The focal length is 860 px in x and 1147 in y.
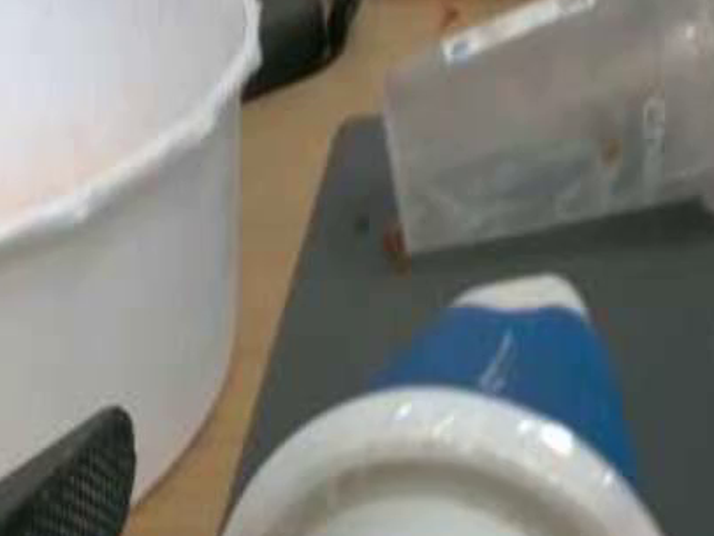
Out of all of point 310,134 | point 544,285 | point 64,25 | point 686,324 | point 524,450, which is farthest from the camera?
point 310,134

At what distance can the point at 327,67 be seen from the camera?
533 millimetres

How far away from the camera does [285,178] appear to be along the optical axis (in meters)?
0.429

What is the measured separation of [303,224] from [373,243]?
3.8 centimetres

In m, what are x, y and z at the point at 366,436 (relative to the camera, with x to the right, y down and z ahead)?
(0.002, 0.021, 0.139)

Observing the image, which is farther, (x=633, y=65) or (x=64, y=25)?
(x=64, y=25)

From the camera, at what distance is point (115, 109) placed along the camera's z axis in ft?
1.174

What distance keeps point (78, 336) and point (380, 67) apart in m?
0.330

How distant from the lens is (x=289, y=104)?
497mm

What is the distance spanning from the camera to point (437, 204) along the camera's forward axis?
33.8cm

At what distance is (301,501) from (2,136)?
0.916 feet

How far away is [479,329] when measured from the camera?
0.217 m

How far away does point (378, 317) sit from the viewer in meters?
0.332

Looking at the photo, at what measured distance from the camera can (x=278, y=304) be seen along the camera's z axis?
13.64 inches

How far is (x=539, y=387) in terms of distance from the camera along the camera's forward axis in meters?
0.198

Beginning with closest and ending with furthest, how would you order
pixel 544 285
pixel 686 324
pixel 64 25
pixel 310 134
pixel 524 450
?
pixel 524 450 → pixel 544 285 → pixel 686 324 → pixel 64 25 → pixel 310 134

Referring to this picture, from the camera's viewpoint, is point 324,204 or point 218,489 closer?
point 218,489

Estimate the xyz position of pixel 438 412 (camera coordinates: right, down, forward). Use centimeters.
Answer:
(1.3, 1.8, 13.8)

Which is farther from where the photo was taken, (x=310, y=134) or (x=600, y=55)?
(x=310, y=134)

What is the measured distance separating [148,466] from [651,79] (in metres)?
0.204

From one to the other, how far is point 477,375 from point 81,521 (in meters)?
0.108

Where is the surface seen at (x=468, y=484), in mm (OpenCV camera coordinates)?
(18, 26, 134)
